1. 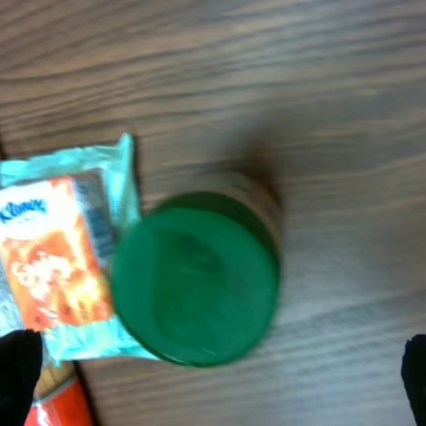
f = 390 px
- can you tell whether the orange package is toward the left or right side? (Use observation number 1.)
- left
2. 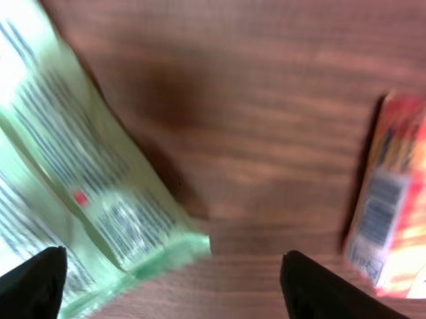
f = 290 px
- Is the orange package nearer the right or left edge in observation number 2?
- right
